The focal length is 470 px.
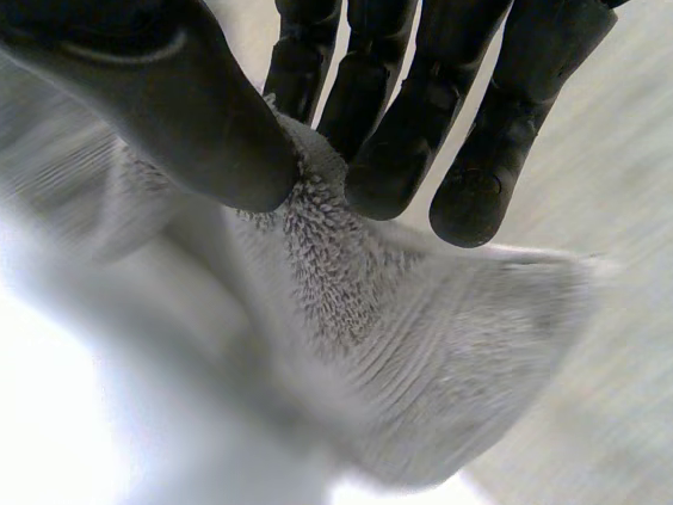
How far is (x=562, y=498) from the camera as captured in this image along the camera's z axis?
52.7 cm

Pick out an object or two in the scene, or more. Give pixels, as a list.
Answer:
- towel [417,346]

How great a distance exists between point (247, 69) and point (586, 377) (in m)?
0.63

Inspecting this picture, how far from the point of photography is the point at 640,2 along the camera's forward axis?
0.49 meters

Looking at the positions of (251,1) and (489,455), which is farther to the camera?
(251,1)

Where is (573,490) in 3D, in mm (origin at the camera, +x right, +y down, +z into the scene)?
(258, 259, 522)

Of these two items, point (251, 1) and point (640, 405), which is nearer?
point (640, 405)

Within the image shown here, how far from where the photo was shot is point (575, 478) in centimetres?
52.0

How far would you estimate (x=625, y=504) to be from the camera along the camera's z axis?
499 millimetres

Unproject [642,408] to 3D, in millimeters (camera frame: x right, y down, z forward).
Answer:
(313, 160, 493)

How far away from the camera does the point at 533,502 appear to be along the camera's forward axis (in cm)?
54.0

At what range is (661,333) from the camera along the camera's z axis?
485mm

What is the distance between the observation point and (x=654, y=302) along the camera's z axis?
1.601 ft

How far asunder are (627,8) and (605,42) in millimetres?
37

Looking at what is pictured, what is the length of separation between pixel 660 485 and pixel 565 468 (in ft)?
0.28

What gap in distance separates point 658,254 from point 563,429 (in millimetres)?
210

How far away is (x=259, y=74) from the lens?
2.372 ft
